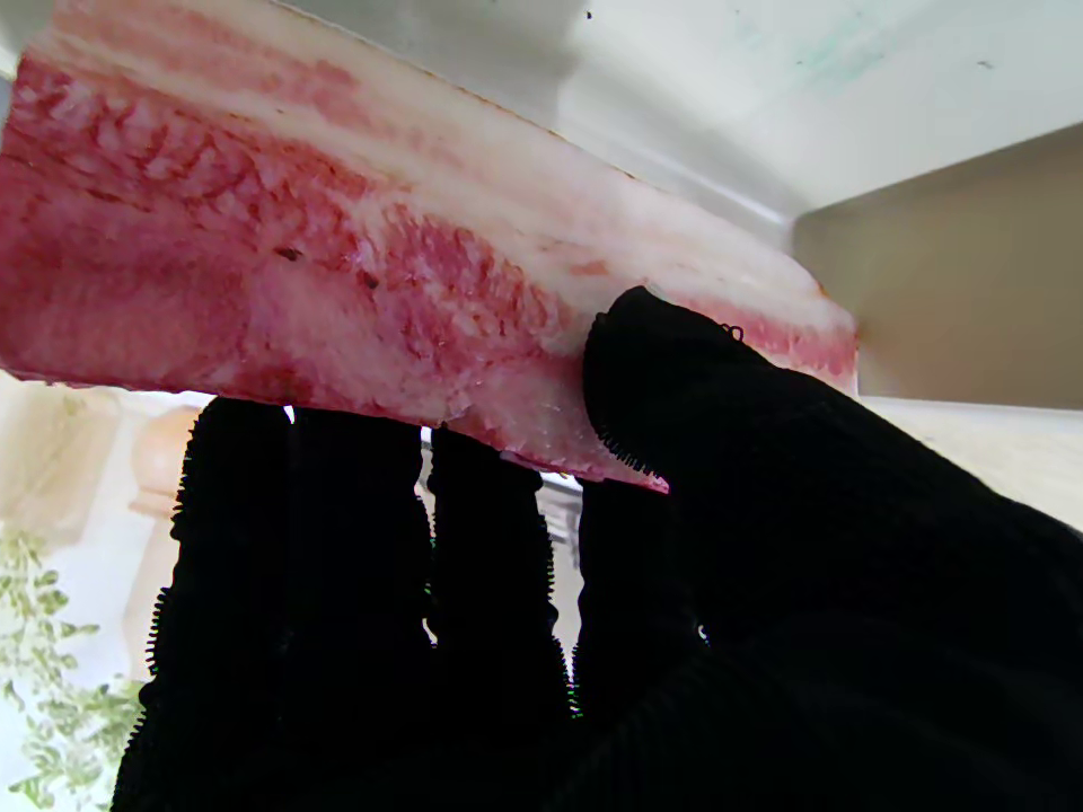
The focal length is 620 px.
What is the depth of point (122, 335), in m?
0.076
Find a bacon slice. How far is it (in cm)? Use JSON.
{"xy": [280, 229], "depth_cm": 8.3}
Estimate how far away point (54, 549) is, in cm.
30.5
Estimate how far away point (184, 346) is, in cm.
8.0
